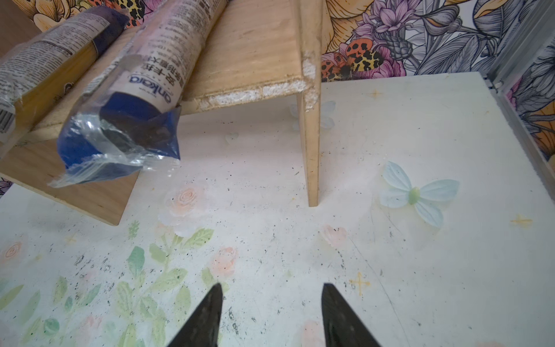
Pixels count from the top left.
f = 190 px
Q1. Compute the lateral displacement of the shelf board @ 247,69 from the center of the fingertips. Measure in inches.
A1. 0.7 inches left

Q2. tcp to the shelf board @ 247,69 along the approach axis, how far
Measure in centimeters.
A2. 12.9 centimeters

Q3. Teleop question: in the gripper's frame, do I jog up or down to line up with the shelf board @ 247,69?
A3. up

